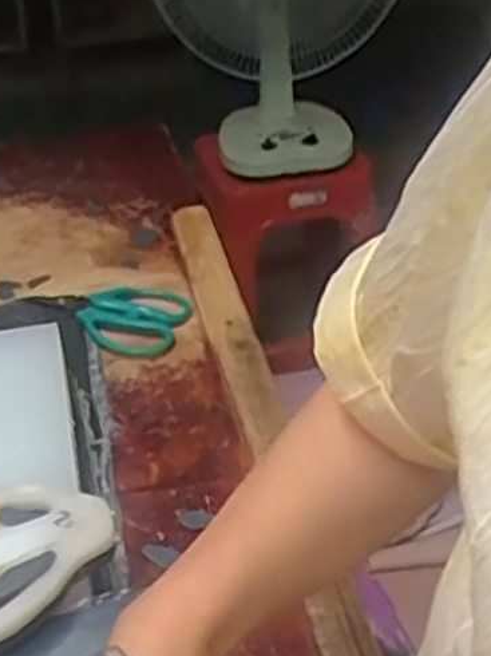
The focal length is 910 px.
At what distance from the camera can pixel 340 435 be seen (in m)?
0.389

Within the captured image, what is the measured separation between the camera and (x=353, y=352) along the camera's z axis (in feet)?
1.182

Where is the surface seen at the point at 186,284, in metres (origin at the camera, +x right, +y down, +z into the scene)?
(-0.052, -0.035, 0.799)

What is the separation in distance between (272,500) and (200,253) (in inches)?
17.57

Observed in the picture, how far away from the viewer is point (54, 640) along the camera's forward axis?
448mm

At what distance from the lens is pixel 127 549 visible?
22.13 inches

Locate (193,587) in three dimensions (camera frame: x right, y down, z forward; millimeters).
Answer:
(-20, 102, 345)

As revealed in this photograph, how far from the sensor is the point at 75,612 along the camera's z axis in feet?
1.528

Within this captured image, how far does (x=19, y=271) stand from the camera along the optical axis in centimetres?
83.6

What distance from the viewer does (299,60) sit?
156.0 cm

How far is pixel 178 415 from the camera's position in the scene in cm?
67.3

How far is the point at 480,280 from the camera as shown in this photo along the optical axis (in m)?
0.244

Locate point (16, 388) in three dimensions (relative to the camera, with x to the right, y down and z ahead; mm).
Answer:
(-180, 48, 705)

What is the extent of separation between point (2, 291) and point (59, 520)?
0.367 meters
